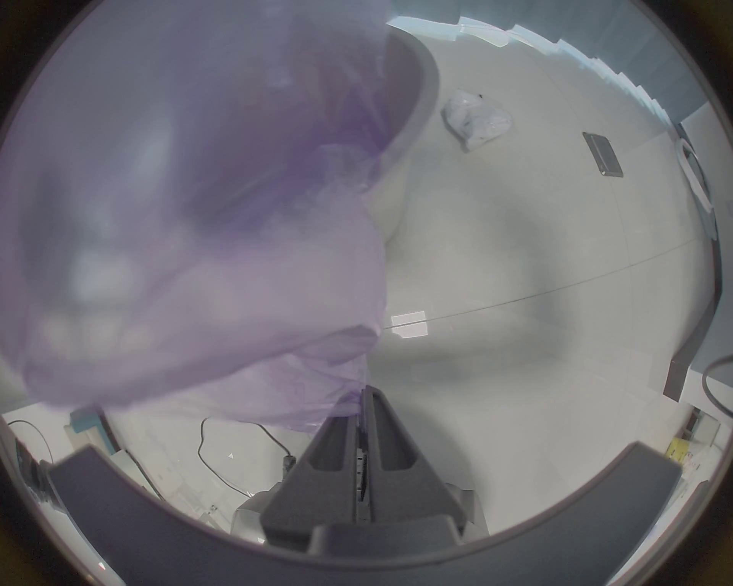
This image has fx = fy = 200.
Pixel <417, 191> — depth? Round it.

0.30 meters

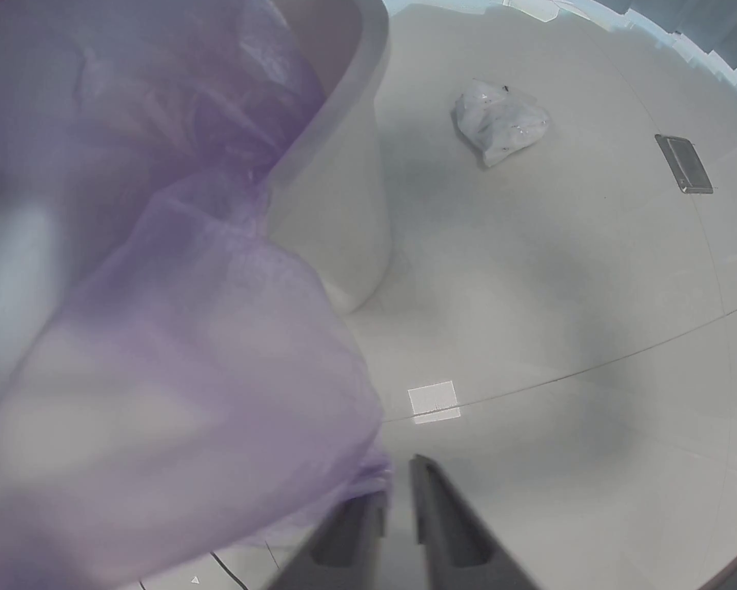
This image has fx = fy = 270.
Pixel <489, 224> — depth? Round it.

0.29 meters

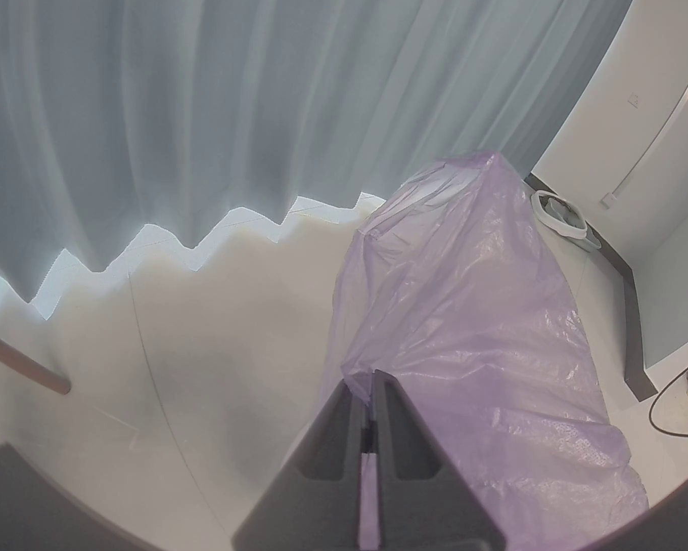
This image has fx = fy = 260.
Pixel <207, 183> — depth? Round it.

0.46 meters

